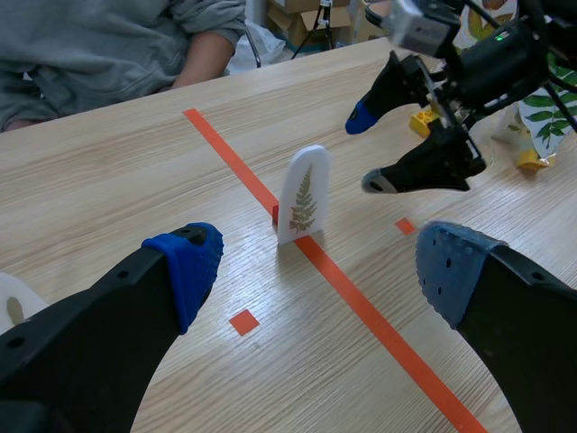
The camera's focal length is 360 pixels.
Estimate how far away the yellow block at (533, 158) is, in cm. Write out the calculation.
True span: about 5.3 cm
Endpoints: (518, 156), (554, 163)
Apparent span = sqrt((554 - 518)^2 + (163 - 156)^2) = 37 px
Depth = focal length * true span / apparent span = 360 * 5.3 / 37 = 51.6 cm
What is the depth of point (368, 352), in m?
0.31
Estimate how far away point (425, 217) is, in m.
0.43
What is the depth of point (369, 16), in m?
0.88
